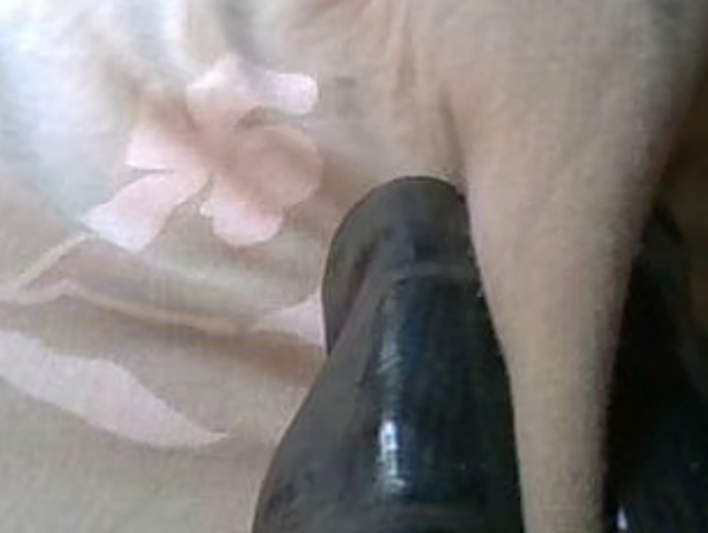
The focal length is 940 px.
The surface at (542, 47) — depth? It's roughly 0.067 m from the lens.
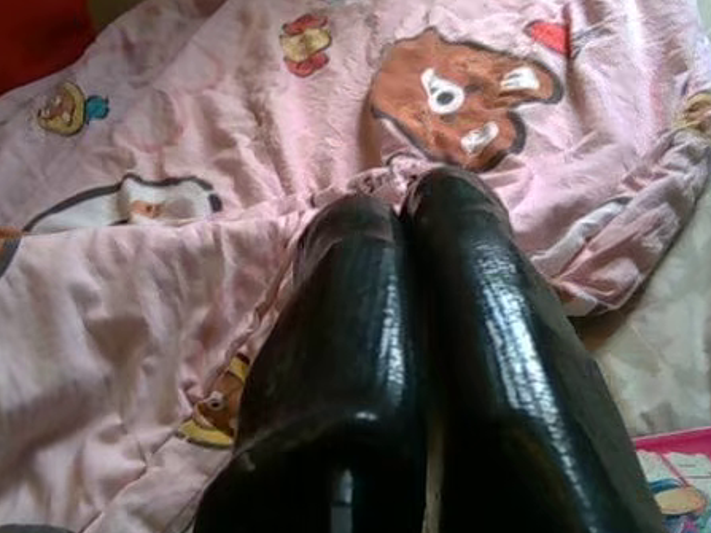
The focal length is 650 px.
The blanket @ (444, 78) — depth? It's roughly 0.618 m from the lens.
